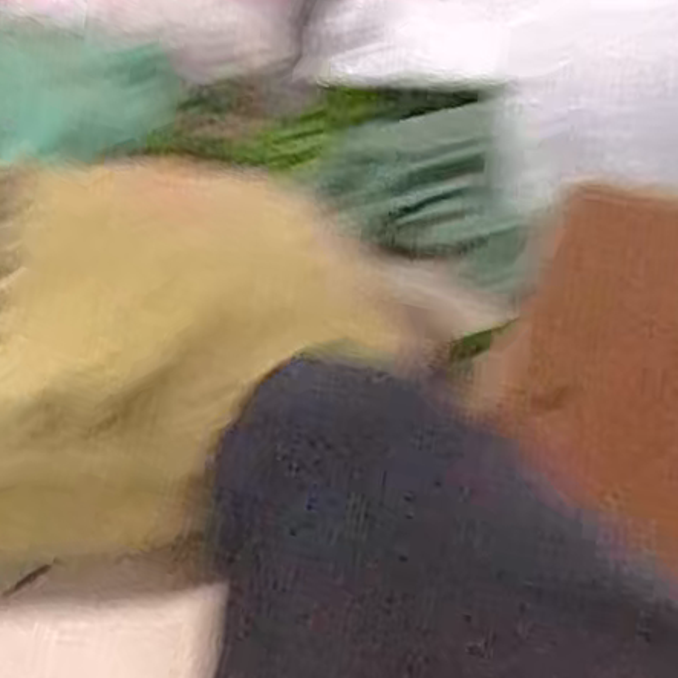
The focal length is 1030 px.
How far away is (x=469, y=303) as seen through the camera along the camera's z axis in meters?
1.33

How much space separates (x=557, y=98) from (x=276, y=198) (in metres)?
0.33

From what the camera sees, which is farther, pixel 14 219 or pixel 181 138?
pixel 181 138

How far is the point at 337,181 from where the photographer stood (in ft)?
4.49

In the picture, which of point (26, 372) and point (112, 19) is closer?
point (26, 372)

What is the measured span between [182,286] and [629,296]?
0.38m

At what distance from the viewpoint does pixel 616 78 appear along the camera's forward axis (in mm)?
1111

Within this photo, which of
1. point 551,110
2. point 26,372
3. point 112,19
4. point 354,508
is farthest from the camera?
point 112,19

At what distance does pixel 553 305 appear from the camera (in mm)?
673

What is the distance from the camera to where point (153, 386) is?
0.81m

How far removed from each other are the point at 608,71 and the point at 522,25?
18.9 cm

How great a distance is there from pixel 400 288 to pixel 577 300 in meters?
0.67

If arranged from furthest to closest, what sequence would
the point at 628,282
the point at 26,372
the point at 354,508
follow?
the point at 26,372 > the point at 628,282 > the point at 354,508

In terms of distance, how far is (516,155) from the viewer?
121.1 centimetres

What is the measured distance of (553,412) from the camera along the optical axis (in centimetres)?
70.9

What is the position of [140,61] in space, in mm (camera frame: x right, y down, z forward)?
(-260, -362, 1316)

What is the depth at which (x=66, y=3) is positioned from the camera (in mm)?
1341

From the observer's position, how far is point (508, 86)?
1.25m

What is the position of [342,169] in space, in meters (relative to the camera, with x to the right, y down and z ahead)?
(0.003, -0.224, 1.355)

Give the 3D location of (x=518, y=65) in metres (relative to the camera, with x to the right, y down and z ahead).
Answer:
(0.210, -0.324, 1.227)

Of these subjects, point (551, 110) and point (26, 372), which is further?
point (551, 110)

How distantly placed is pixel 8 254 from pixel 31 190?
81mm

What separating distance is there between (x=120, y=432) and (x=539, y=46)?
26.48 inches
